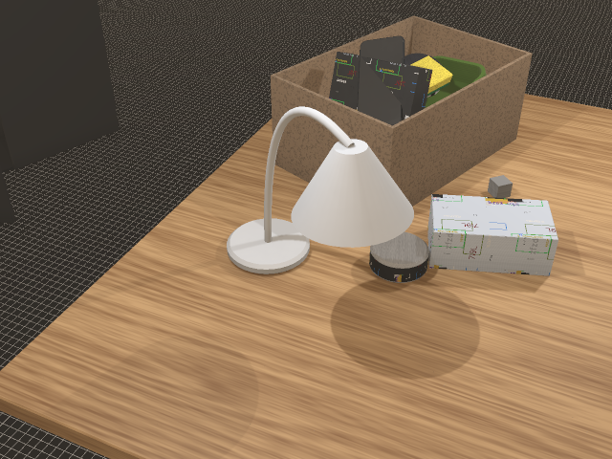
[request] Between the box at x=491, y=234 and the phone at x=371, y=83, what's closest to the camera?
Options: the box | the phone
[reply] the box
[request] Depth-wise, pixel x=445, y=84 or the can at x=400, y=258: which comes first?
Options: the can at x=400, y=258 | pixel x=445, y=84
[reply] the can at x=400, y=258
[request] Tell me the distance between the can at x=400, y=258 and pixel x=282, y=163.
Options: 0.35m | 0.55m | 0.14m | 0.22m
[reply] 0.35m
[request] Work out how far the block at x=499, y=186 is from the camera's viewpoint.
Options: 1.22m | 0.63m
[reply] 1.22m
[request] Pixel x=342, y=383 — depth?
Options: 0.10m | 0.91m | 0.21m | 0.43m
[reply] 0.91m
